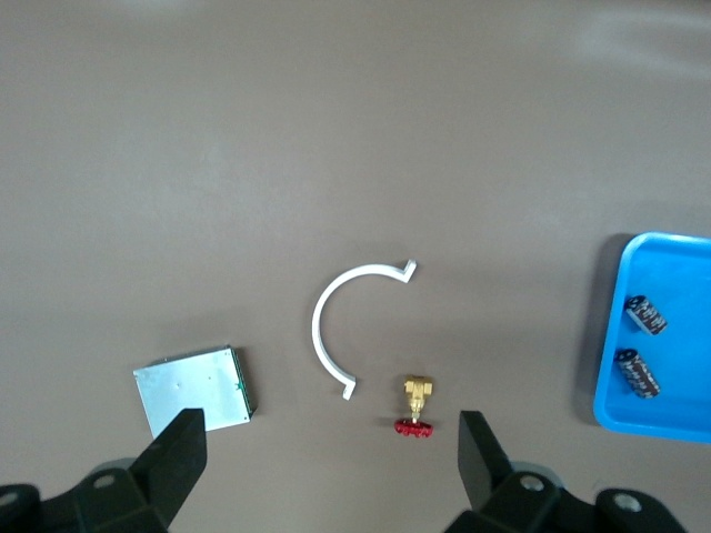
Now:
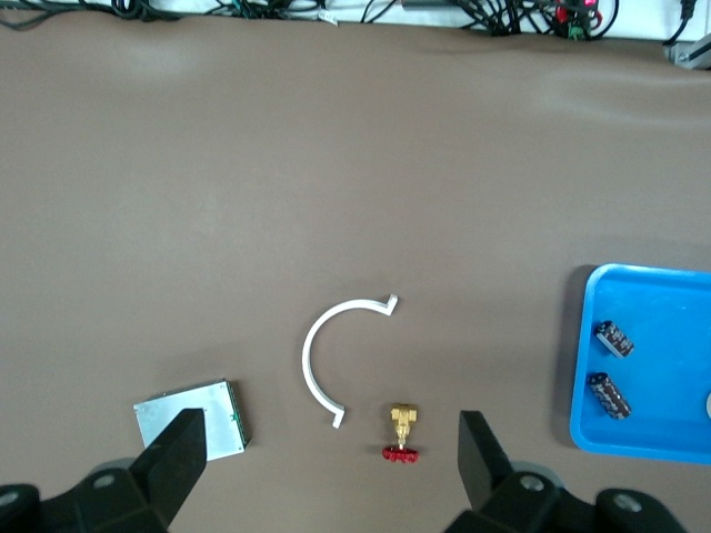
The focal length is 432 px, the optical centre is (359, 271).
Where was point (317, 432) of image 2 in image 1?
[326, 403]
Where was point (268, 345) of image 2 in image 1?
[275, 311]
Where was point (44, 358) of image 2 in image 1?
[39, 319]
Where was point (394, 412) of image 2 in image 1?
[409, 384]
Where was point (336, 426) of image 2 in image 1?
[346, 398]
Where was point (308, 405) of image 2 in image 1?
[317, 375]
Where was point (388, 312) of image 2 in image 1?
[405, 279]
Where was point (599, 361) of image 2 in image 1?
[628, 337]
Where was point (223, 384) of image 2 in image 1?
[228, 351]
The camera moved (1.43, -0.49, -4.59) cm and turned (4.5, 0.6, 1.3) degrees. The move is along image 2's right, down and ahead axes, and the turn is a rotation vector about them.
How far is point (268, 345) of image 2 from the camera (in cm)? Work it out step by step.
Same point in image 1: (275, 311)
Lens distortion: small
With the camera's turn undone = (275, 311) rotated by (-4.5, -0.6, -1.3) degrees = (271, 348)
Shift in x = 271 − 268 = 3 px, too small to triangulate
Depth ≈ 61.2 cm
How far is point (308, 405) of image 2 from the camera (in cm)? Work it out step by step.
Same point in image 1: (317, 375)
Lens distortion: small
With the camera's turn undone = (317, 375) rotated by (-4.5, -0.6, -1.3) degrees = (314, 413)
Shift in y = 413 − 405 = 8 px, too small to triangulate
Depth ≈ 61.4 cm
